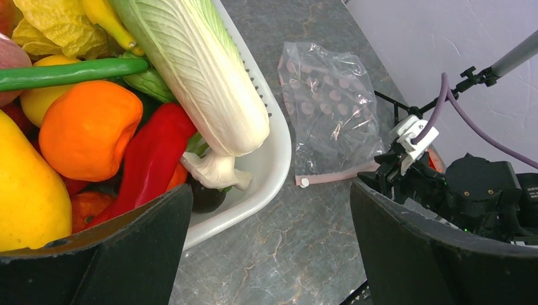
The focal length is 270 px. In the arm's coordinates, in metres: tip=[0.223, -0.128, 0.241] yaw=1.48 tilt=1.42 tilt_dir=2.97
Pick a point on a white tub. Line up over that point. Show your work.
White tub: at (266, 162)
Where the gripper would land: (215, 227)
Offset right in the picture ≈ 0.050 m
Offset up in the picture ≈ 0.077 m
Picture right, in the arm's axes = (cos(yaw), sin(yaw)) = (cos(1.48), sin(1.48)) = (0.091, 0.996)
Picture up, in the arm's axes = (-sin(yaw), cos(yaw)) = (-0.996, 0.091)
Move = offset right · picture right + offset up · picture up = 0.050 · (0.091, 0.996) + 0.077 · (-0.996, 0.091) = (-0.072, 0.057) m
Target = tip + move = (0.223, -0.128) + (-0.072, 0.057) = (0.151, -0.071) m
Length of the move = √((-0.072)² + 0.057²) = 0.092 m
Already lined up (within 0.02 m)? 0.092 ≥ 0.02, so no
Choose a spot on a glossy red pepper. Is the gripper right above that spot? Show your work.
Glossy red pepper: at (157, 145)
Where the gripper would land: (215, 227)
Offset right in the picture ≈ -0.056 m
Offset up in the picture ≈ 0.072 m
Picture right, in the arm's axes = (cos(yaw), sin(yaw)) = (cos(1.48), sin(1.48)) = (0.091, 0.996)
Picture up, in the arm's axes = (-sin(yaw), cos(yaw)) = (-0.996, 0.091)
Move = offset right · picture right + offset up · picture up = -0.056 · (0.091, 0.996) + 0.072 · (-0.996, 0.091) = (-0.077, -0.049) m
Target = tip + move = (0.223, -0.128) + (-0.077, -0.049) = (0.146, -0.177) m
Length of the move = √((-0.077)² + (-0.049)²) = 0.091 m
Lined up (within 0.02 m)? 0.091 ≥ 0.02, so no
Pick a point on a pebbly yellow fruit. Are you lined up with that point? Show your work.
Pebbly yellow fruit: at (34, 197)
Where the gripper would land: (215, 227)
Offset right in the picture ≈ -0.124 m
Offset up in the picture ≈ 0.009 m
Picture right, in the arm's axes = (cos(yaw), sin(yaw)) = (cos(1.48), sin(1.48)) = (0.091, 0.996)
Picture up, in the arm's axes = (-sin(yaw), cos(yaw)) = (-0.996, 0.091)
Move = offset right · picture right + offset up · picture up = -0.124 · (0.091, 0.996) + 0.009 · (-0.996, 0.091) = (-0.020, -0.123) m
Target = tip + move = (0.223, -0.128) + (-0.020, -0.123) = (0.203, -0.251) m
Length of the move = √((-0.020)² + (-0.123)²) = 0.125 m
Lined up (within 0.02 m)? 0.125 ≥ 0.02, so no
